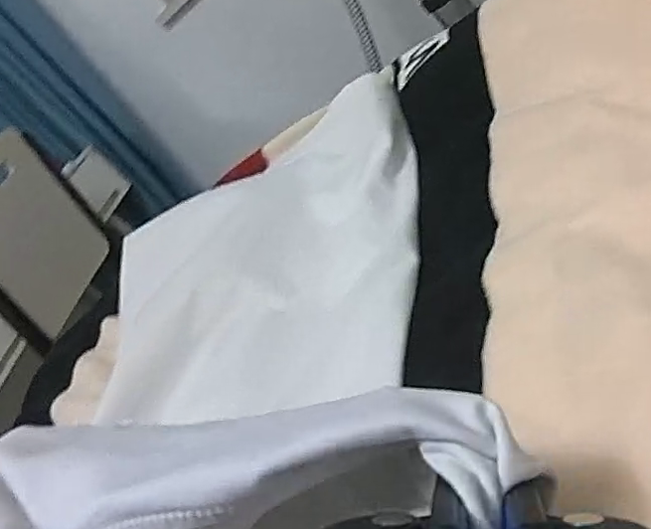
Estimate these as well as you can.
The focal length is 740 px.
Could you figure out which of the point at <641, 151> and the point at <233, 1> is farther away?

the point at <233, 1>

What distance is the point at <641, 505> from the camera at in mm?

167 mm

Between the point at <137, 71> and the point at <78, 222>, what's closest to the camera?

the point at <78, 222>

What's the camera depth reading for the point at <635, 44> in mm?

336 mm

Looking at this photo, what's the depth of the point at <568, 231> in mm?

269 mm

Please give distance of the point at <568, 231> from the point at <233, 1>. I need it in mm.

1643 mm

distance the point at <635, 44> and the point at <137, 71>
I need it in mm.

1761 mm

